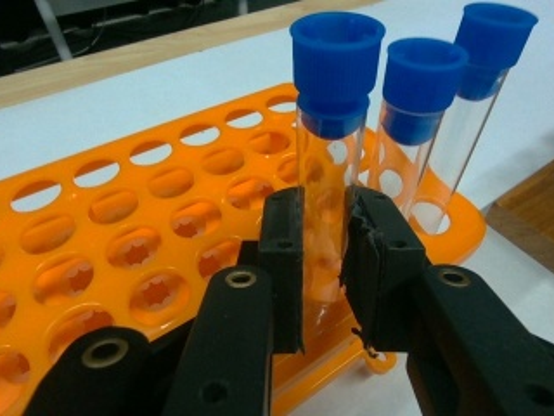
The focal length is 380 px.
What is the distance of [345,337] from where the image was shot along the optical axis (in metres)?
0.09

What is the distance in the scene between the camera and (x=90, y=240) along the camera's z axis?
0.13m

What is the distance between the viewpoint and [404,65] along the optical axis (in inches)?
2.91

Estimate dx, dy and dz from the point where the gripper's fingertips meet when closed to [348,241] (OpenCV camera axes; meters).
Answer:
(0.003, 0.000, -0.027)

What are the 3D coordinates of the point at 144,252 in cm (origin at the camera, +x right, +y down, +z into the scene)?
(-4.6, 1.5, 13.2)

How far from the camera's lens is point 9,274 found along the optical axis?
120 millimetres

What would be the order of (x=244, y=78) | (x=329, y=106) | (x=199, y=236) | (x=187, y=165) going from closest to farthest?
1. (x=329, y=106)
2. (x=199, y=236)
3. (x=187, y=165)
4. (x=244, y=78)

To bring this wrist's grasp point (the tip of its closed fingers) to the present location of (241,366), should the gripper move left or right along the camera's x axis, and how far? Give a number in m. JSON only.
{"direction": "left", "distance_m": 0.018}

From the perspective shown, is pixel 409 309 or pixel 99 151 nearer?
pixel 409 309

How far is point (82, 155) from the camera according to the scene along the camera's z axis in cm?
15.8

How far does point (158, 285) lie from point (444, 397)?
87mm

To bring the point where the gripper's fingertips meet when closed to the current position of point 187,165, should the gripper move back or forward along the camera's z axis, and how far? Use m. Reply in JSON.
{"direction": "forward", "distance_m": 0.040}

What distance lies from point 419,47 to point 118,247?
0.354 ft

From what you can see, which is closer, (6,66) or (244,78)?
(244,78)

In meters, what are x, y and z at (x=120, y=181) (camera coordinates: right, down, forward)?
(-0.061, -0.010, 0.148)

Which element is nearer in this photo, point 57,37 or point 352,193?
point 352,193

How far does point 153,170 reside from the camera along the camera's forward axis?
0.15 m

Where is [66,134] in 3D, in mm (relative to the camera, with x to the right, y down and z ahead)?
(-138, -48, 250)

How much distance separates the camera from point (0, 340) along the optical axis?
0.346ft

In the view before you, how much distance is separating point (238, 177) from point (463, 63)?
9.2 centimetres

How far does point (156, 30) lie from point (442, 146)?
6.661ft

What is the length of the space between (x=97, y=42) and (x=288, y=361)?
1991 millimetres

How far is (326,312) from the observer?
95 mm

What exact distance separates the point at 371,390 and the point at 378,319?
0.08 metres

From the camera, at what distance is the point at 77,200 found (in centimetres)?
14.1

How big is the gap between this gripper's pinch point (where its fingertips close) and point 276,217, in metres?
0.03

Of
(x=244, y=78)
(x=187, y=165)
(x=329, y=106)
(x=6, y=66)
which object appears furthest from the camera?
(x=6, y=66)
